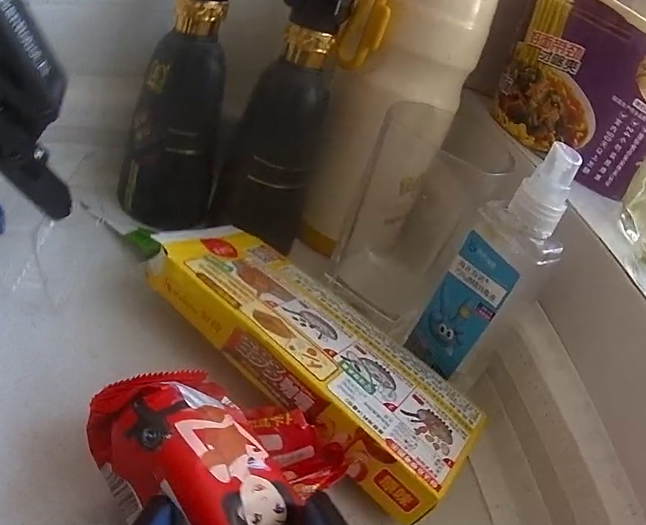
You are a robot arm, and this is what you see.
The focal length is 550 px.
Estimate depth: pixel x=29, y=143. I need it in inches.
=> 5.9 in
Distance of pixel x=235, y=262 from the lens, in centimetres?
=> 24.3 cm
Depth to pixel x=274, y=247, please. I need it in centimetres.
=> 30.3 cm
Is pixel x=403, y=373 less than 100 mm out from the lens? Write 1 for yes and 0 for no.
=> 0
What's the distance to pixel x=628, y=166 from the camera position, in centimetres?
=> 27.5 cm
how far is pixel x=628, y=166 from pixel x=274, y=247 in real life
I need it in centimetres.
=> 20.7 cm
